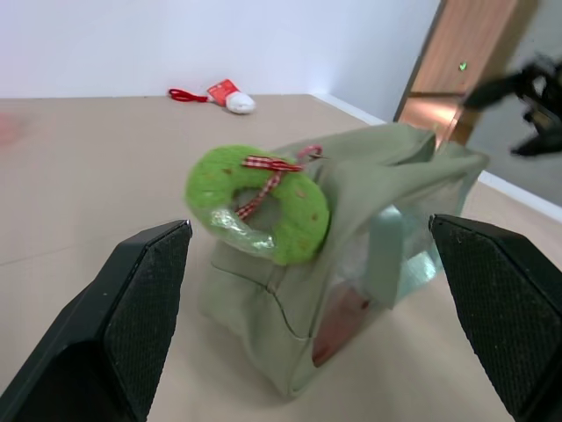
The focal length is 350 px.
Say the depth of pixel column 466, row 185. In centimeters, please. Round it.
27cm.
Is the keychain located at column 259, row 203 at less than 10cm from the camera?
No.
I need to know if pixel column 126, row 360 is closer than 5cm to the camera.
No.
